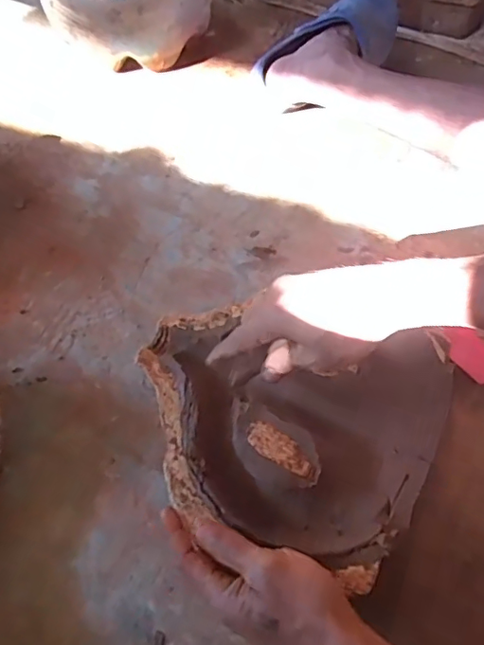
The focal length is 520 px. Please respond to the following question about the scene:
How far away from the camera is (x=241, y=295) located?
58.3 cm

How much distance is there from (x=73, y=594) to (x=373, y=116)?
0.58m

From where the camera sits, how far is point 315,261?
60.5 cm

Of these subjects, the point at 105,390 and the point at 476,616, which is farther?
the point at 105,390

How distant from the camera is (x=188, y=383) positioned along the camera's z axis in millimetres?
482

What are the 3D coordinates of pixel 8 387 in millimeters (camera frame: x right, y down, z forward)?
(-230, 63, 547)

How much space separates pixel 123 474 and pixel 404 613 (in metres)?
0.27

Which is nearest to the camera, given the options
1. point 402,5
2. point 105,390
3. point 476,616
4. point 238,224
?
point 476,616

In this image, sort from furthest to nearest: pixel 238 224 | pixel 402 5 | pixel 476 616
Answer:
pixel 402 5, pixel 238 224, pixel 476 616

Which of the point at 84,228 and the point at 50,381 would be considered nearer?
the point at 50,381

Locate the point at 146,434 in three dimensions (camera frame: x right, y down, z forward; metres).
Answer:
(-0.089, 0.105, 0.518)

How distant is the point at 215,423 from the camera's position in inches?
18.33

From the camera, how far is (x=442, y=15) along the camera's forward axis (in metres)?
0.76

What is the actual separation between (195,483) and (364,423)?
156mm

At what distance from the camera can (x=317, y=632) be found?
0.35 m

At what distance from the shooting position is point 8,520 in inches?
19.11

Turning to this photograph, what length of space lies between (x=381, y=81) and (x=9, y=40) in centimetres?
64.2

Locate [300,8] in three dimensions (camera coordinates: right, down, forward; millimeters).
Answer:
(98, -524, 834)

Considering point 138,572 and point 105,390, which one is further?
point 105,390

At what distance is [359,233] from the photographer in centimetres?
61.8

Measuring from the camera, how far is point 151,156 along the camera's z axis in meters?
0.69

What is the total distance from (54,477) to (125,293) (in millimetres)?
200

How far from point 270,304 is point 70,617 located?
11.73 inches
